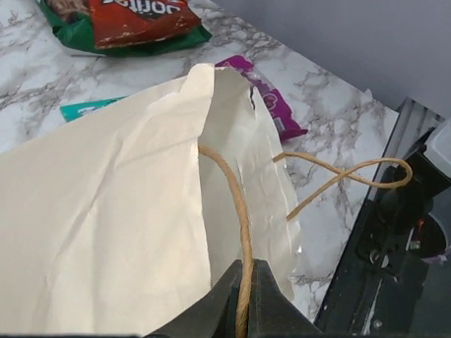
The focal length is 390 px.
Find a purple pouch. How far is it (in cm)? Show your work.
Pixel: (288, 127)
Edge pixels: (229, 57), (296, 135)
Span in pixels = sqrt((296 - 229)**2 + (135 - 57)**2) = 103 px
Actual span ~ 16.5 cm
Distance = focal length * actual span / span in pixels = 390 * 16.5 / 103 = 62.5 cm
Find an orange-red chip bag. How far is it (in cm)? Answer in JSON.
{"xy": [132, 11], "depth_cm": 58.1}
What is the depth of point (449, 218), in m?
0.648
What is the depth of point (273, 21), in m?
0.765
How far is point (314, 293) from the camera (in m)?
0.504
